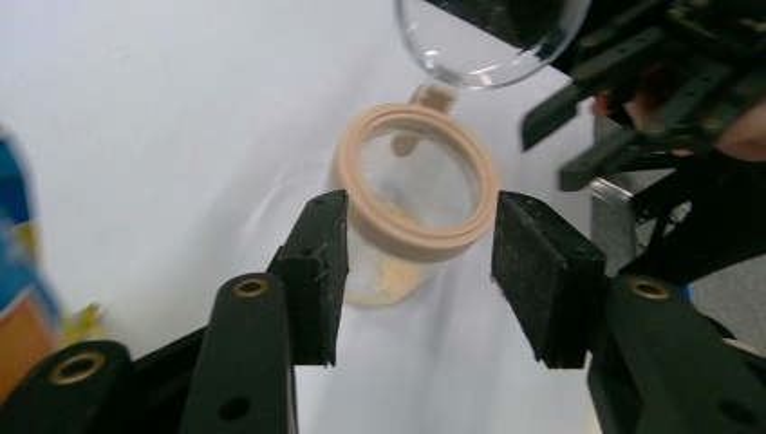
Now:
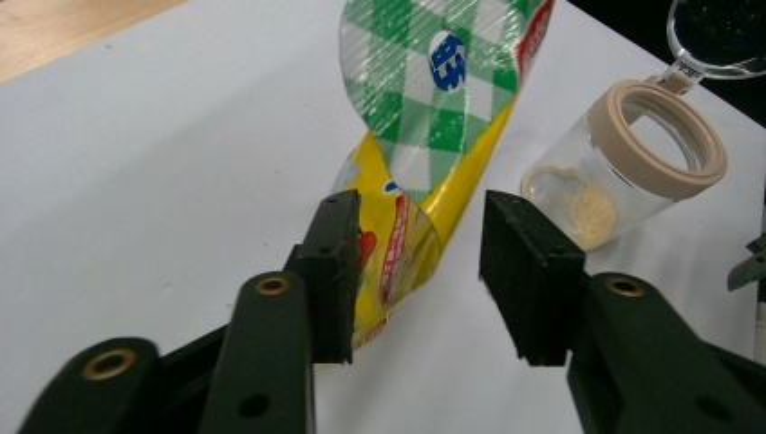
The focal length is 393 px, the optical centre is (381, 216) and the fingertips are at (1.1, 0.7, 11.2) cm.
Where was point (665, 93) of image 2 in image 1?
[430, 115]
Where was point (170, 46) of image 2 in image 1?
out of view
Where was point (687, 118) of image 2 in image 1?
[459, 141]
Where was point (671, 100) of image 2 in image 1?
[437, 123]
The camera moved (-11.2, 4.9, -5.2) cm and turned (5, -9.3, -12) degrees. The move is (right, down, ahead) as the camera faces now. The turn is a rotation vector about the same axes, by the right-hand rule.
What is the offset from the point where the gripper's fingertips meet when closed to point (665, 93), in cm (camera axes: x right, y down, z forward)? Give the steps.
Match in image 1: (430, 115)
Lens distortion: small
With the camera's turn undone = (430, 115) rotated by (-5, 9.3, 12) degrees = (512, 167)
Parallax in x = 512 − 665 = -153 px
Pixels from centre = 512 − 381 = 131 px
Depth = (focal length × move right − pixels from centre × move ahead) / parallax = (393 × (-11.2) − 131 × (-5.2)) / (-153) = (-4401.6 − (-681.2)) / (-153) = -3720.4 / (-153) = 24.3 cm
Right of the camera ≈ 17.8 cm
Down from the camera ≈ -7.7 cm
From the fingertips = (right, down, depth) − fingertips = (17.8, -7.7, 24.3) − (1.1, 0.7, 11.2) = (16.7, -8.4, 13.1) cm
Between the fingers? no
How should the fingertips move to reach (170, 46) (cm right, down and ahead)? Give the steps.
Match in image 1: out of view, so can't triangulate
Depth ≈ 27.9 cm
Right of the camera ≈ -15.1 cm
Down from the camera ≈ -12.2 cm
From the fingertips = (right, down, depth) − fingertips = (-15.1, -12.2, 27.9) − (1.1, 0.7, 11.2) = (-16.2, -12.9, 16.7) cm
Between the fingers? no
